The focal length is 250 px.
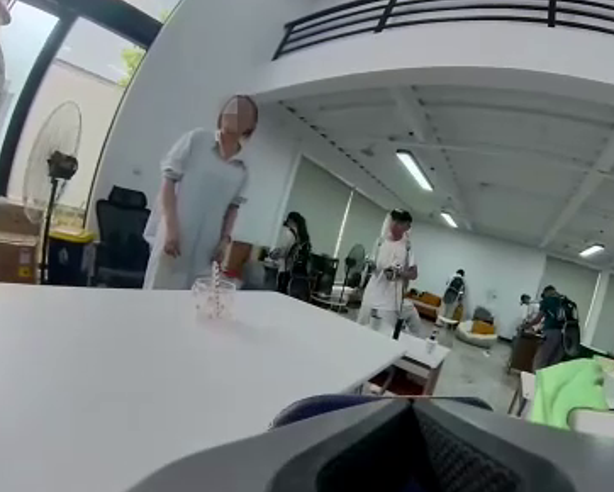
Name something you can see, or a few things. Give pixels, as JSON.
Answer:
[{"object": "chair", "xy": [323, 408]}]

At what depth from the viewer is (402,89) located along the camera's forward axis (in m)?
2.025

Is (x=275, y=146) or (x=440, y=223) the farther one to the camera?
(x=440, y=223)

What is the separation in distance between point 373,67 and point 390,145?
1710 mm

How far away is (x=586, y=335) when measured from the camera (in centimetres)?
275.7

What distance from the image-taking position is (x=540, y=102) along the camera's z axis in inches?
54.95

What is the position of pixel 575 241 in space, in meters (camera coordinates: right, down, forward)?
(4.869, -0.235, 3.032)

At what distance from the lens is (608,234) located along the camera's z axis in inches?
94.85

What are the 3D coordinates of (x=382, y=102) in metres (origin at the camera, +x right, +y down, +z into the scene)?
(0.717, -1.582, 2.559)

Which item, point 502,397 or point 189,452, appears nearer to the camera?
point 189,452

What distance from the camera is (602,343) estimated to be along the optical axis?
2.501 m

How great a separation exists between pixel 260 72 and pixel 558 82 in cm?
304.6

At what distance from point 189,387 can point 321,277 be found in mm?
3783

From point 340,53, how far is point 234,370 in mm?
2612

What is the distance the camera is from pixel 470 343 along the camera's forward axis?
4011 mm

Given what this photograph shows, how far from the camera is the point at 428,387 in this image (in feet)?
3.977

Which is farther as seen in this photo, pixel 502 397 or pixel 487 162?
pixel 487 162

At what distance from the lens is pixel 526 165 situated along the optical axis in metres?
2.285
